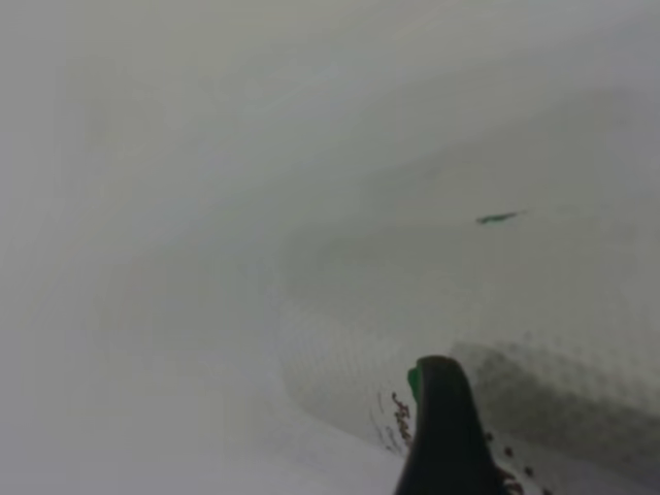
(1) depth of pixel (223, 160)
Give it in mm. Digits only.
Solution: 278
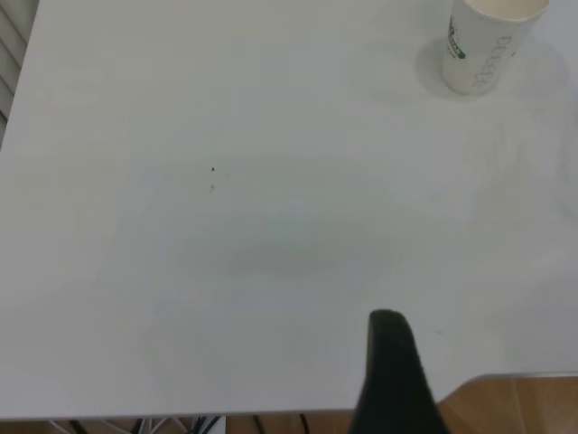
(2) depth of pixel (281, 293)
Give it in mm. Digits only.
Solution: 496
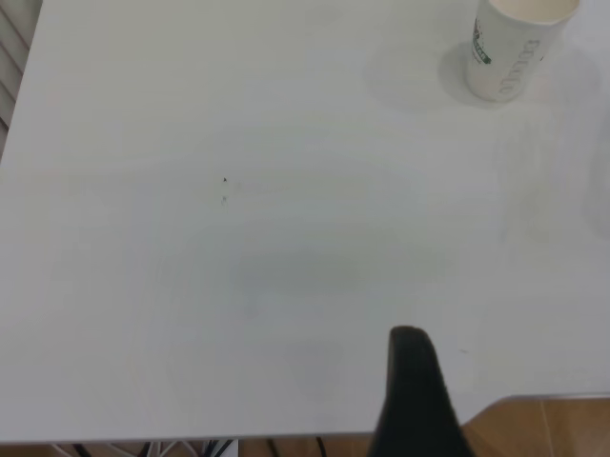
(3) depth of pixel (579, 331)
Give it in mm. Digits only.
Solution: 485
